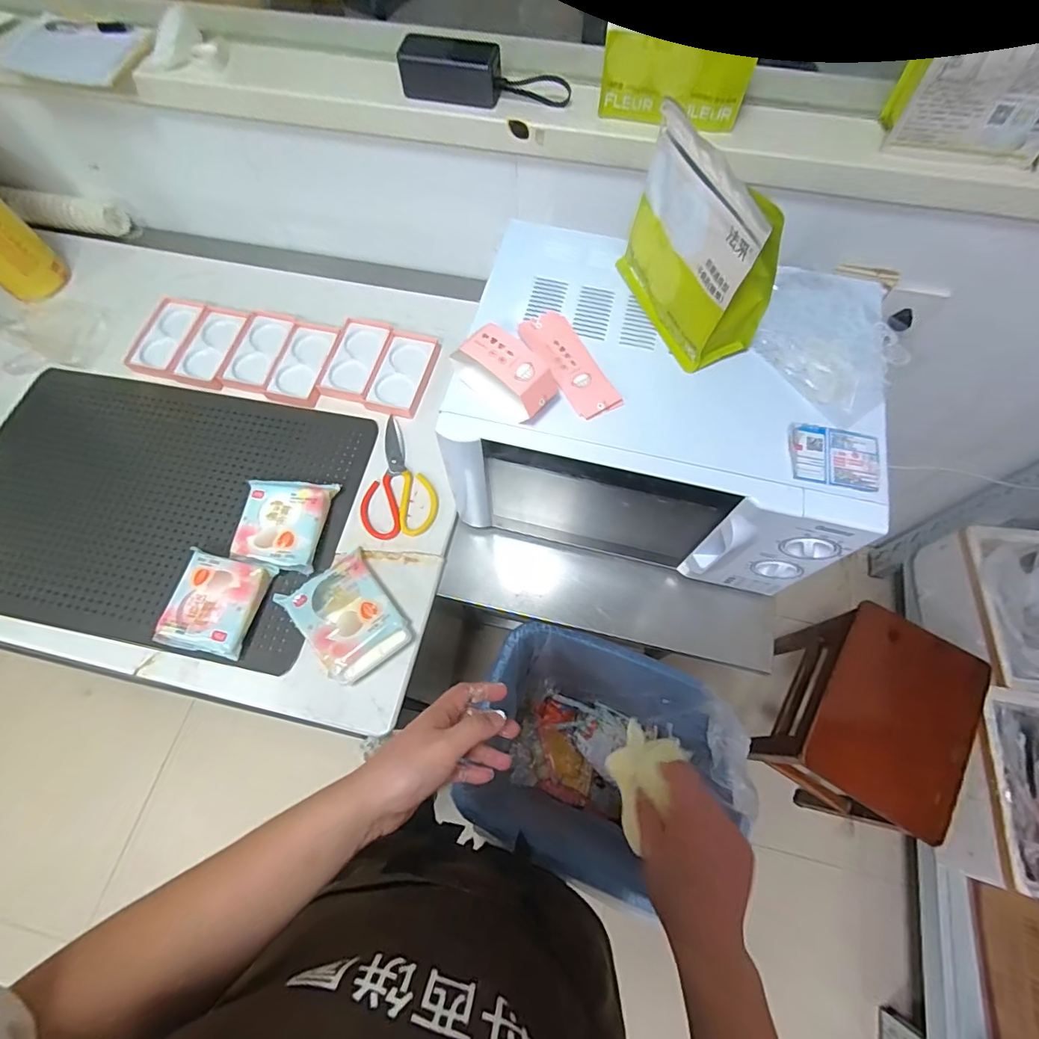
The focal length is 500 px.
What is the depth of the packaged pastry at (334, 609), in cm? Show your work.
Edges: (315, 575), (378, 667)
Actual span ≈ 14.5 cm
Apparent span = √((378 − 315)² + (667 − 575)²) = 112 px
Distance = focal length × actual span ÷ apparent span = 500 × 14.5 ÷ 112 = 64.7 cm
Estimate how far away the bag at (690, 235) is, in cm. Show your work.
Edges: (667, 99), (693, 372)
Actual span ≈ 26.9 cm
Apparent span = √((693 − 667)² + (372 − 99)²) = 274 px
Distance = focal length × actual span ÷ apparent span = 500 × 26.9 ÷ 274 = 49.1 cm
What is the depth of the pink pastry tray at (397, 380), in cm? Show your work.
Edges: (421, 335), (387, 415)
Actual span ≈ 14.2 cm
Apparent span = √((421 − 387)² + (415 − 335)²) = 87 px
Distance = focal length × actual span ÷ apparent span = 500 × 14.2 ÷ 87 = 81.6 cm
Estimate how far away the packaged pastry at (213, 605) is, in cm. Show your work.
Edges: (232, 559), (192, 653)
Actual span ≈ 13.2 cm
Apparent span = √((232 − 192)² + (653 − 559)²) = 102 px
Distance = focal length × actual span ÷ apparent span = 500 × 13.2 ÷ 102 = 64.7 cm
